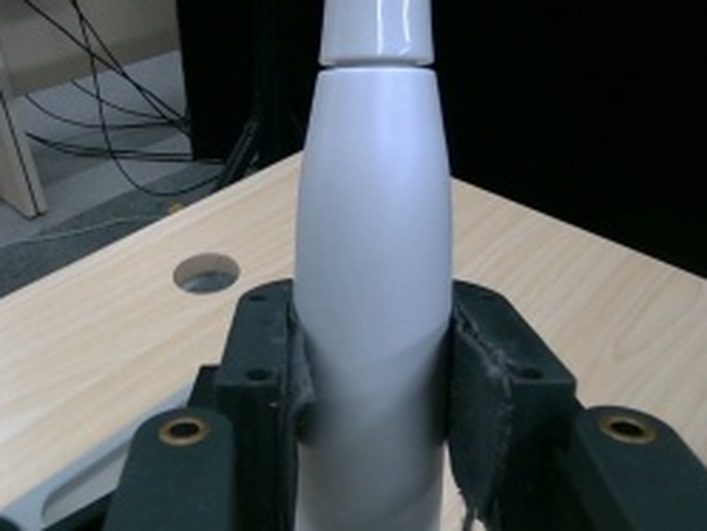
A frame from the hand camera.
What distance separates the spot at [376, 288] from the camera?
approximately 87 mm

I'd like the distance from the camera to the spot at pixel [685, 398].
approximately 379 mm

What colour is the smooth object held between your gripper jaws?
The object between my jaws is white.

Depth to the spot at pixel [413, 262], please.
approximately 88 mm

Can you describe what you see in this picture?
My dark gripper jaws are holding a smooth, tapered white object above a light wood-look table, with black cables in the background.

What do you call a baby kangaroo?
A joey

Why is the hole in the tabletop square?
It isn't square; it's round.

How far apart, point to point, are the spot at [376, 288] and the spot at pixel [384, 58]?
approximately 32 mm

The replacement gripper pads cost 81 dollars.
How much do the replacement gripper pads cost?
81 dollars

